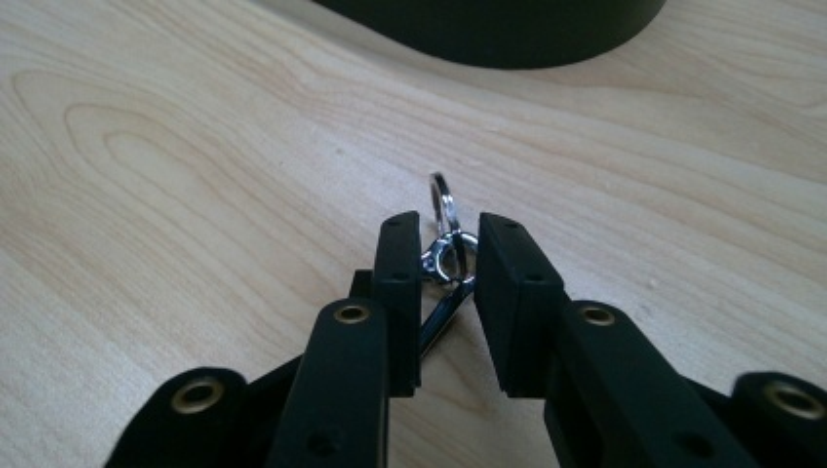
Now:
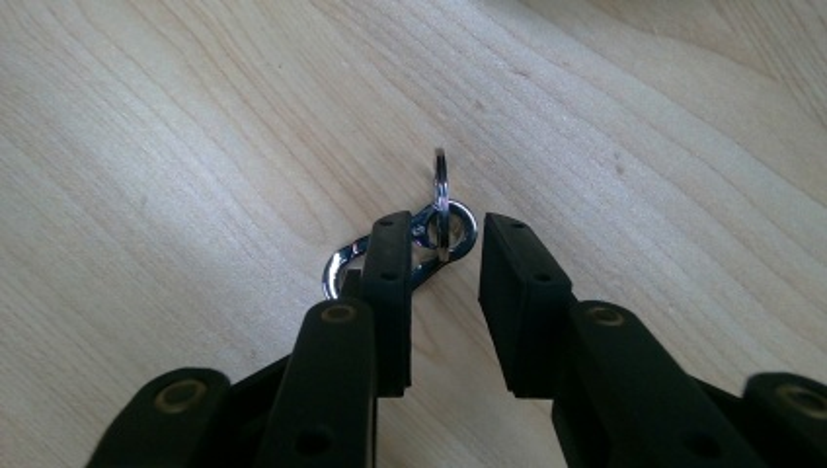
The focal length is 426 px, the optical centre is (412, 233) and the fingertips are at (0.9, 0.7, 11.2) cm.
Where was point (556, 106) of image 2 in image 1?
[529, 148]
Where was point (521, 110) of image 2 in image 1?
[498, 156]
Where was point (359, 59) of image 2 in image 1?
[349, 146]
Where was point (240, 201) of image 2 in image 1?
[247, 280]
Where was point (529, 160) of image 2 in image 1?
[520, 194]
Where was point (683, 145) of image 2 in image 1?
[654, 156]
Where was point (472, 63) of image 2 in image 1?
[446, 131]
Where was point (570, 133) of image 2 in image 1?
[549, 166]
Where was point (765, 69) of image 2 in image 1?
[689, 92]
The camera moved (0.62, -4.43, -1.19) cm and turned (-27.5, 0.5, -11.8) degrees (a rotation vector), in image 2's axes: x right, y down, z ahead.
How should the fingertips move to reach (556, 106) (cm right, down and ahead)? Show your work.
Same point in image 1: (529, 148)
Lens distortion: small
Corrected for the turn = (529, 148) rotated by (27.5, -0.5, 11.8) degrees = (595, -71)
Parallax in y = -71 - 106 = -177 px
Pixels from centre = -71 - 233 = -304 px
Depth = (focal length · move down - pixels from centre · move ahead) / parallax = (426 · (-4.43) - (-304) · (-1.19)) / (-177) = (-1887.18 - 361.76) / (-177) = -2248.94 / (-177) = 12.7 cm
Right of the camera = (x - centre x) · depth / focal length = (556 - 412) · 12.7 / 426 = 4.3 cm
Down from the camera = (y - centre y) · depth / focal length = (106 - 233) · 12.7 / 426 = -3.8 cm
From the fingertips = (right, down, depth) - fingertips = (4.3, -3.8, 12.7) - (0.9, 0.7, 11.2) = (3.4, -4.5, 1.5) cm
Between the fingers? no
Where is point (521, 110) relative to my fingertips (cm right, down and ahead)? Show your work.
Same point in image 1: (498, 156)
Lens distortion: small
Corrected for the turn = (498, 156) rotated by (27.5, -0.5, 11.8) degrees = (555, -68)
Parallax in y = -68 - 110 = -178 px
Pixels from centre = -68 - 233 = -301 px
Depth = (focal length · move down - pixels from centre · move ahead) / parallax = (426 · (-4.43) - (-301) · (-1.19)) / (-178) = (-1887.18 - 358.19) / (-178) = -2245.37 / (-178) = 12.6 cm
Right of the camera = (x - centre x) · depth / focal length = (521 - 412) · 12.6 / 426 = 3.2 cm
Down from the camera = (y - centre y) · depth / focal length = (110 - 233) · 12.6 / 426 = -3.6 cm
From the fingertips = (right, down, depth) - fingertips = (3.2, -3.6, 12.6) - (0.9, 0.7, 11.2) = (2.3, -4.3, 1.4) cm
Between the fingers? no
